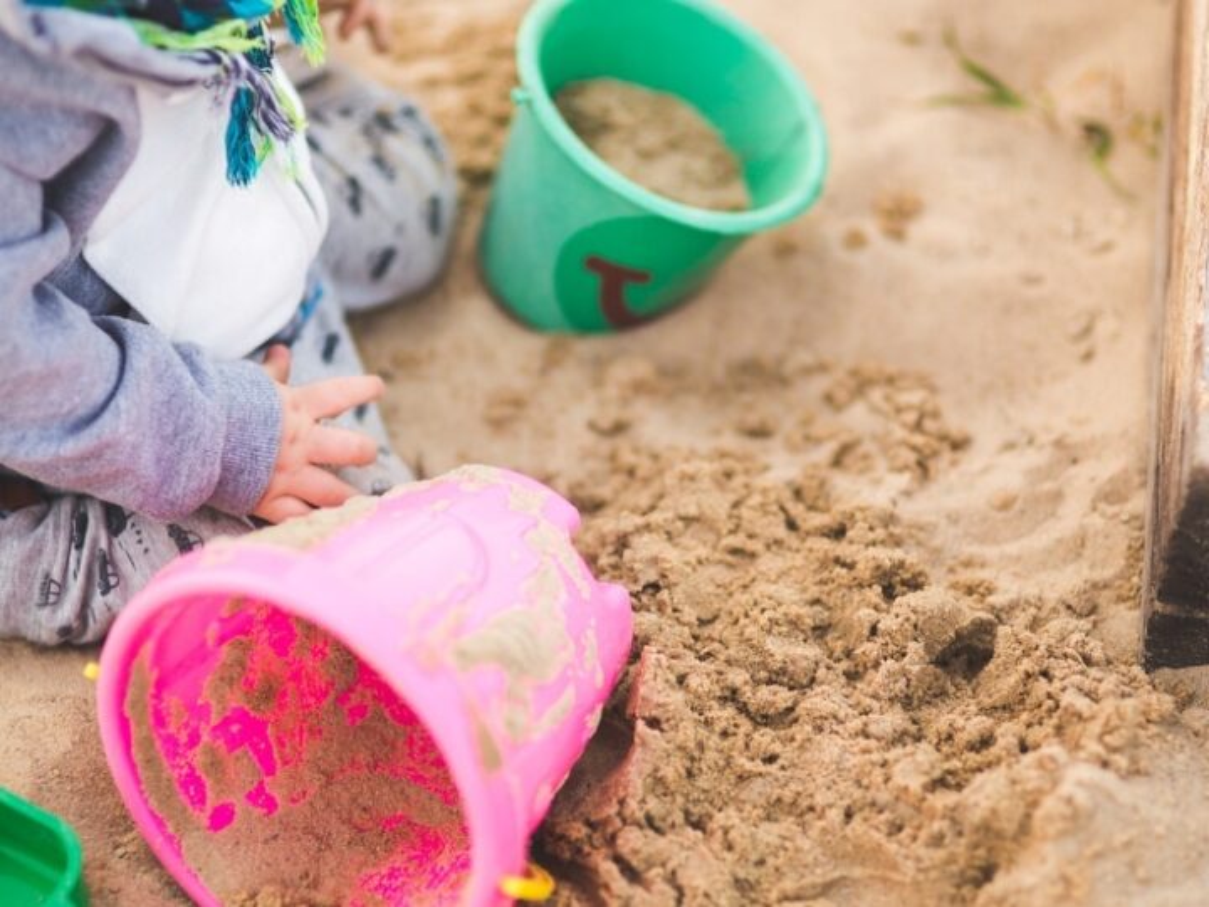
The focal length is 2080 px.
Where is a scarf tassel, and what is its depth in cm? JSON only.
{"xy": [254, 120], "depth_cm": 101.0}
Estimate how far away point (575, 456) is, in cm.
120.1
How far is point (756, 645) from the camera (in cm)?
102.1
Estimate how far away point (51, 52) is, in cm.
88.2
